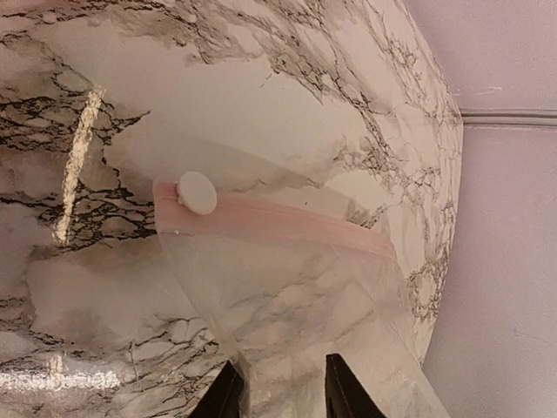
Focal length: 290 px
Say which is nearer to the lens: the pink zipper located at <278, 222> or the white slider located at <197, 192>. The white slider.
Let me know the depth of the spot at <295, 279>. Approx. 185 mm.
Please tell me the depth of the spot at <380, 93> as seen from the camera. Approx. 248 mm.
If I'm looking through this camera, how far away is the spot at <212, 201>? Approx. 135 mm.
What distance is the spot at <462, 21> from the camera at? Approx. 308 mm.
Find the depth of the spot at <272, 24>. Approx. 149 mm.
